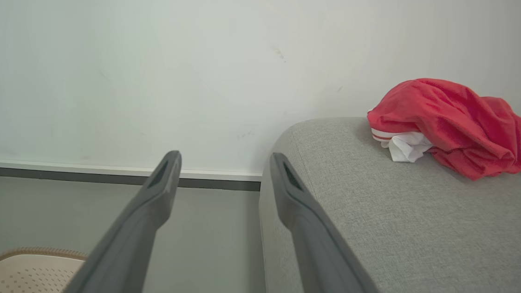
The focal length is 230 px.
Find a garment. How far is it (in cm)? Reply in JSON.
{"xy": [447, 126], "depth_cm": 24.1}
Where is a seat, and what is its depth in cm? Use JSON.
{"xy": [396, 218], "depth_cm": 22.6}
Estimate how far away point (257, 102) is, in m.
0.575
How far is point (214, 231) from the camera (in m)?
0.612
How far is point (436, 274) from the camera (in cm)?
17.8
